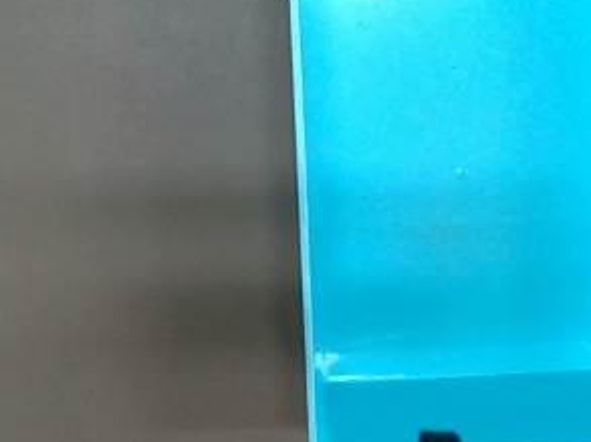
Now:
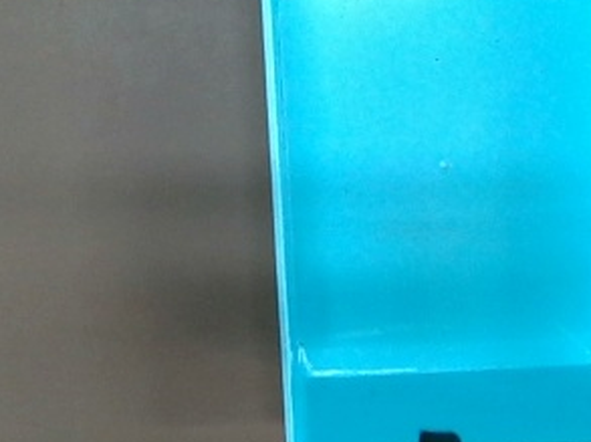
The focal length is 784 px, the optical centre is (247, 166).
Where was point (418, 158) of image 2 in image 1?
[435, 165]
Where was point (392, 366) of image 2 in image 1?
[408, 371]
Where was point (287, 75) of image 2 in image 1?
[307, 82]
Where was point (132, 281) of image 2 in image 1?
[150, 287]
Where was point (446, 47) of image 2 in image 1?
[464, 55]
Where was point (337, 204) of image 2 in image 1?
[355, 211]
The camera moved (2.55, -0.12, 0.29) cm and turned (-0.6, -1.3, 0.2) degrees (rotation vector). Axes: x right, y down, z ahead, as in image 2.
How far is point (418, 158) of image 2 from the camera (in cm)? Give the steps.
In image 1: (435, 165)
Lens distortion: small
Without the rotation = (435, 165) rotated by (0.6, 1.3, -0.2) degrees = (454, 156)
Shift in x = 454 - 418 = 36 px
Pixels from centre = 454 - 247 = 207 px
Depth = (focal length × move right - pixels from centre × move ahead) / shift = (784 × 2.55 - 207 × 0.29) / 36 = (1999.2 - 60.03) / 36 = 1939.17 / 36 = 53.9 cm
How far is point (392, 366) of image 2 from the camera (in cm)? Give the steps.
In image 1: (408, 371)
Lens distortion: small
Without the rotation = (408, 371) rotated by (0.6, 1.3, -0.2) degrees = (427, 363)
Shift in x = 427 - 392 = 35 px
Pixels from centre = 427 - 247 = 180 px
Depth = (focal length × move right - pixels from centre × move ahead) / shift = (784 × 2.55 - 180 × 0.29) / 35 = (1999.2 - 52.2) / 35 = 1947 / 35 = 55.6 cm
